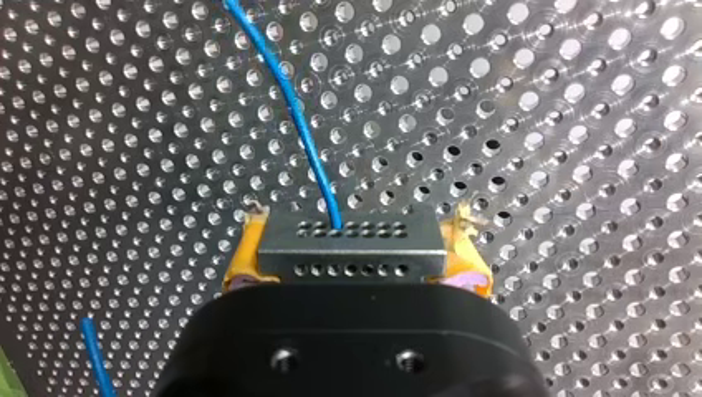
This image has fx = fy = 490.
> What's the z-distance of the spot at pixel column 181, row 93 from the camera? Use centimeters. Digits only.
29.6
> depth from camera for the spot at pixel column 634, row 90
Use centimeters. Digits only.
22.4
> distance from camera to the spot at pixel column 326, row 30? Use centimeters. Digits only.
25.5
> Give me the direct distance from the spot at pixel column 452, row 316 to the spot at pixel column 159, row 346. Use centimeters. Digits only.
37.2
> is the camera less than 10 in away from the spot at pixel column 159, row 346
no
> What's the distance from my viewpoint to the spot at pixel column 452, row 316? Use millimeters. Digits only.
78
